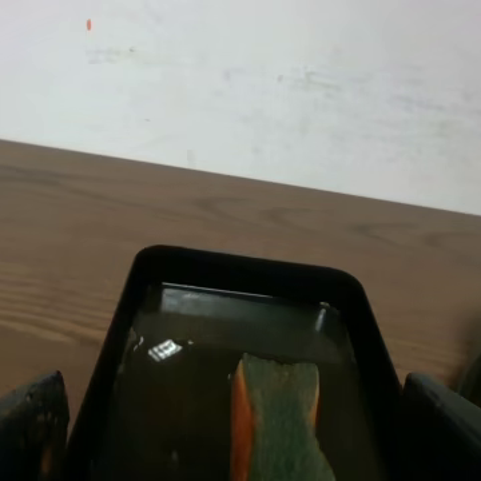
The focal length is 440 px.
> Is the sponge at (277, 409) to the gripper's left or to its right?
Right
